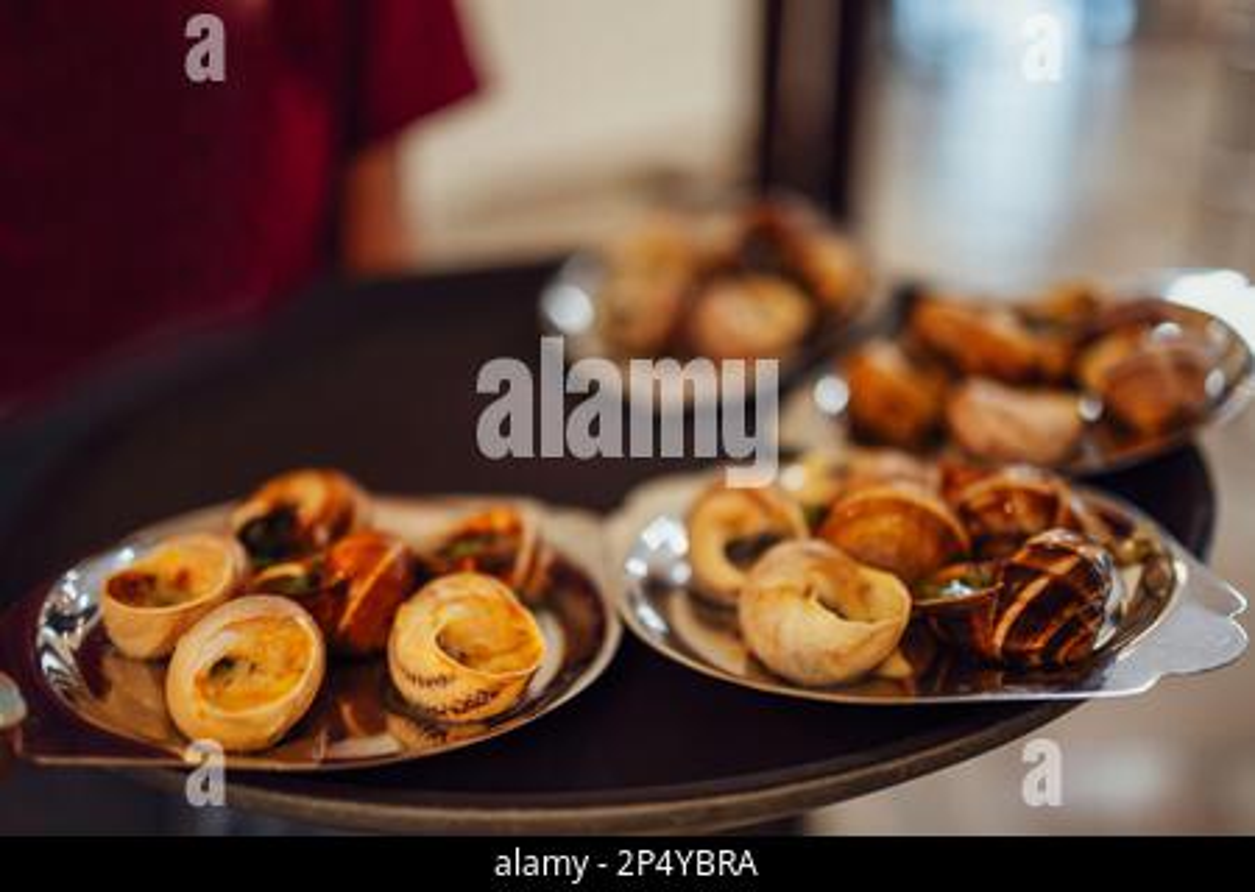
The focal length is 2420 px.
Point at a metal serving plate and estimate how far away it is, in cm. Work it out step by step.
Location: (1125, 653)
Edge pixels: (623, 597), (1242, 648)
Span in the image = sqrt((1242 - 623)**2 + (648 - 597)**2) = 621 px
Actual span ~ 14.5 cm
Depth = focal length * actual span / span in the image = 2420 * 14.5 / 621 = 56.5 cm
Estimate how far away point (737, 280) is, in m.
0.796
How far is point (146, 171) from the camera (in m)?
0.762
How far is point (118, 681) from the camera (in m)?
0.559
